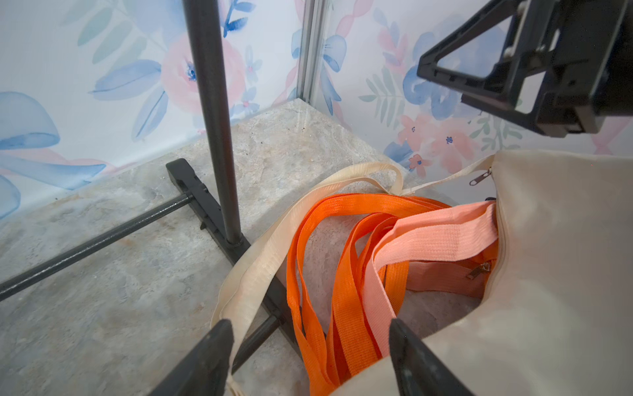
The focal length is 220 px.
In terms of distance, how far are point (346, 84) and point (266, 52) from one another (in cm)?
17.9

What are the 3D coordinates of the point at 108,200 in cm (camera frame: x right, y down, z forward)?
(-26.5, -0.1, 28.7)

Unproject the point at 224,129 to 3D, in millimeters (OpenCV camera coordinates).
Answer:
(-59, -46, 149)

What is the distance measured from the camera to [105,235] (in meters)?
0.247

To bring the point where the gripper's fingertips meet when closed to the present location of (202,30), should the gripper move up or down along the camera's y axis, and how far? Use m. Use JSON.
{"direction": "up", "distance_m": 0.129}

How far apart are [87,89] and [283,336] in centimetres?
35.2

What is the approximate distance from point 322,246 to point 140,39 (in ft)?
1.102

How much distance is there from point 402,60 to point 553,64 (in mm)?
321

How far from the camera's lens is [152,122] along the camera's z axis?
33.9cm

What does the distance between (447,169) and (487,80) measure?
339 millimetres

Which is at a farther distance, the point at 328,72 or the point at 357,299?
the point at 328,72

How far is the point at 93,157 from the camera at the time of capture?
1.002 feet

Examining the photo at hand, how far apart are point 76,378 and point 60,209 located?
18.9 centimetres

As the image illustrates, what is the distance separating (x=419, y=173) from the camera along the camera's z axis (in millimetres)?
489

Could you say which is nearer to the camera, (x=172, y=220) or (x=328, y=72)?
(x=172, y=220)

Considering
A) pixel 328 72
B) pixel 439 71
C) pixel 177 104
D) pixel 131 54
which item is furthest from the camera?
pixel 328 72

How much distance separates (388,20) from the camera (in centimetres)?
38.1

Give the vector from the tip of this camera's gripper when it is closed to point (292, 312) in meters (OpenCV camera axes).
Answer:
(-0.019, 0.051, 0.121)

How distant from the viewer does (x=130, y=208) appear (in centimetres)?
28.5

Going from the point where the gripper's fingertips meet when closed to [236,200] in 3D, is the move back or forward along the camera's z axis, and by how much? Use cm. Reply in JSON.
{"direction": "forward", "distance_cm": 10.9}

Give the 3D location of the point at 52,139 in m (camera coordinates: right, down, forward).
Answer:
(-0.312, -0.070, 0.265)

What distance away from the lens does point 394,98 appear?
44.2 centimetres

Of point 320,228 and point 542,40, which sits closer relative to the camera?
point 542,40

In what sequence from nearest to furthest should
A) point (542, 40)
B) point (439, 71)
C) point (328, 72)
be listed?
point (542, 40) → point (439, 71) → point (328, 72)

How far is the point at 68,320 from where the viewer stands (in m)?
0.208

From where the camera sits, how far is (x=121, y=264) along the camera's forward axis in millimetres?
245

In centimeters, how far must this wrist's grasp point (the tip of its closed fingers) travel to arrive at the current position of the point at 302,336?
11.0
